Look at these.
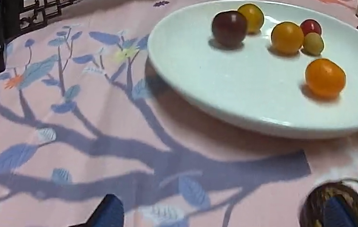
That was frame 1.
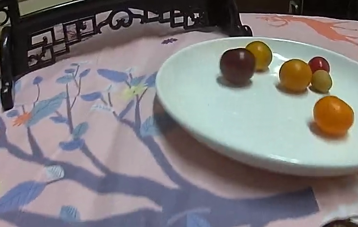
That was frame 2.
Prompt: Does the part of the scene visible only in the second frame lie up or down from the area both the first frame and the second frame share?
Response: up

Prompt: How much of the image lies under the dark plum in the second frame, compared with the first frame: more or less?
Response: less

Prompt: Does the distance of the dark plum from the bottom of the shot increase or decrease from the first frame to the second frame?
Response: decrease

